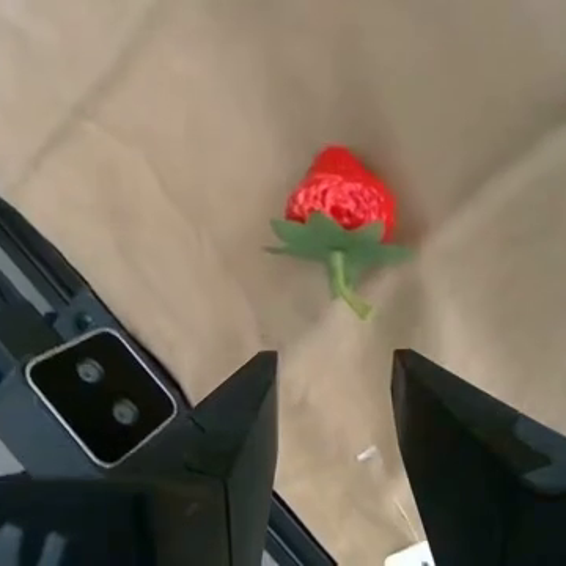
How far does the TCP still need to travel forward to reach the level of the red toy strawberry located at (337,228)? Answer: Approx. 4.7 centimeters.
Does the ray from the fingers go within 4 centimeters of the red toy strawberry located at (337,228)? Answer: Yes.
